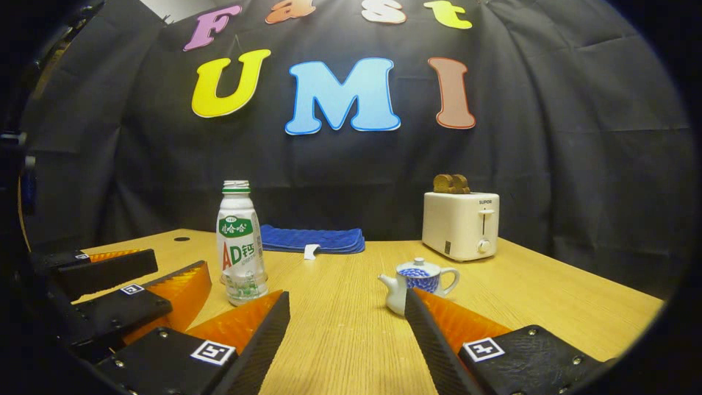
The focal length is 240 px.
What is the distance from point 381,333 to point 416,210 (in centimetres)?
53.0

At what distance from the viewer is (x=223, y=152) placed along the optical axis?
2.330 feet

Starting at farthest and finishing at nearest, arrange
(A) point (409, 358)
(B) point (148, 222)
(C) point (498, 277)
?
1. (B) point (148, 222)
2. (C) point (498, 277)
3. (A) point (409, 358)

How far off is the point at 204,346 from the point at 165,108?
1044 millimetres

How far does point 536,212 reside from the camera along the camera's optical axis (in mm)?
574

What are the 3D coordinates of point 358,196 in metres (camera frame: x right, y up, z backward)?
(0.023, 0.002, -0.721)

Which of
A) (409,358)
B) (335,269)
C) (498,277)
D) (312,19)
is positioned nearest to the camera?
(409,358)

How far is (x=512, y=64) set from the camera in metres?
0.61

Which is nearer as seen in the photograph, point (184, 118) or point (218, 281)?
point (218, 281)

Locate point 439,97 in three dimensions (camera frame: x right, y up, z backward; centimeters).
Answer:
(30.9, 38.5, -69.8)

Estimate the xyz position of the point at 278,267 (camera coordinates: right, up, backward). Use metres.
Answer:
(-0.155, -0.172, -0.469)

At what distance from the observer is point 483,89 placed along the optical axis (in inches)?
27.30

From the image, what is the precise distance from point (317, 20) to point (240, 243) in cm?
102.0

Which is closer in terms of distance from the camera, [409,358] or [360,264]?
[409,358]

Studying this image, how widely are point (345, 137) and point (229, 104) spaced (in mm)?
431

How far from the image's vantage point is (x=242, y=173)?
0.72 meters

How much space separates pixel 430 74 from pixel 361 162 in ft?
1.48

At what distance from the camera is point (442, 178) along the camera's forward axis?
1.861 feet

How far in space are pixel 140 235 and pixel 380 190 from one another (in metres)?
0.91

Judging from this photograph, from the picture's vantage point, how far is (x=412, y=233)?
0.72m

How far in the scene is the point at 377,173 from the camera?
0.71 m

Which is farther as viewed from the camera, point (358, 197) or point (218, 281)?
point (358, 197)

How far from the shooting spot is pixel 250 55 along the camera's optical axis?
68.3cm
